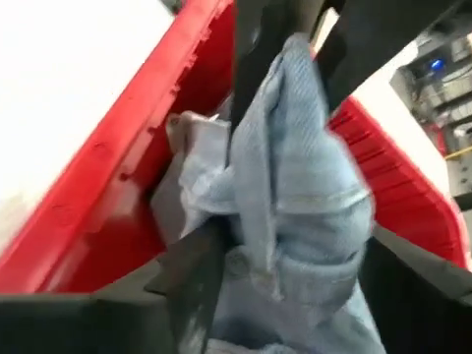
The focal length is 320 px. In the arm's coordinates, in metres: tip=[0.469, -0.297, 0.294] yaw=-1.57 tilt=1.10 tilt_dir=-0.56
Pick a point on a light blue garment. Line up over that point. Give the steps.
Light blue garment: pixel (282, 187)
Spot straight below the gripper: (38, 301)
Error right in the image ≈ -0.024 m (measured in the arm's xy plane; from this camera angle, the point appears right of the landing spot)
Error up in the image ≈ 0.003 m
Image right, in the arm's axes = (cos(yaw), sin(yaw)) = (cos(-1.57), sin(-1.57)) = (0.001, -1.000)
Image up, in the arm's axes = (-sin(yaw), cos(yaw)) = (1.000, 0.001)
Move = error right * image right + error up * image up = -0.024 * (0.001, -1.000) + 0.003 * (1.000, 0.001) = (0.003, 0.024) m
Goal = tip + move = (0.469, -0.297) + (0.003, 0.024) = (0.472, -0.273) m
Length of the move = sqrt(0.003^2 + 0.024^2) = 0.024 m
Lined up before moving (within 0.02 m)? 0.024 >= 0.02, so no
